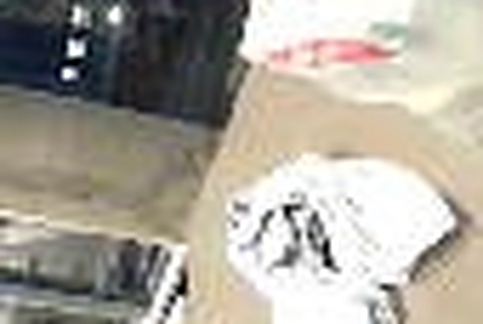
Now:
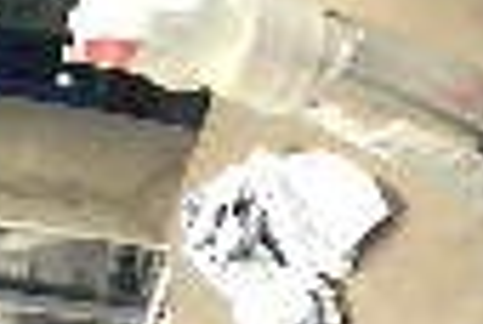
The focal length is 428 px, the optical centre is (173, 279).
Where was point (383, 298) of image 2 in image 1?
[442, 307]
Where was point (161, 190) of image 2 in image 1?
[184, 188]
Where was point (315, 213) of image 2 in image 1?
[371, 220]
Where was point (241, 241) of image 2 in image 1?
[289, 245]
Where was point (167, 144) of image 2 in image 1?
[170, 140]
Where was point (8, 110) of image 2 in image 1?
[18, 103]
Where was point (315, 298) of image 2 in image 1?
[370, 305]
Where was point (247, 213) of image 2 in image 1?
[297, 217]
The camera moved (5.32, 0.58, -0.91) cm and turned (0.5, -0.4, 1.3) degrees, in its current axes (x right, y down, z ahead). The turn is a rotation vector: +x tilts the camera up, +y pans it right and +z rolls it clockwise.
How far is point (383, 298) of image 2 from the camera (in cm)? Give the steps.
Same point in image 1: (442, 307)
Lens distortion: too large to triangulate
Estimated depth ~ 31.6 cm
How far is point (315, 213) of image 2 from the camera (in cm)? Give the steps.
Same point in image 1: (371, 220)
Lens distortion: too large to triangulate
Estimated depth ~ 38.1 cm
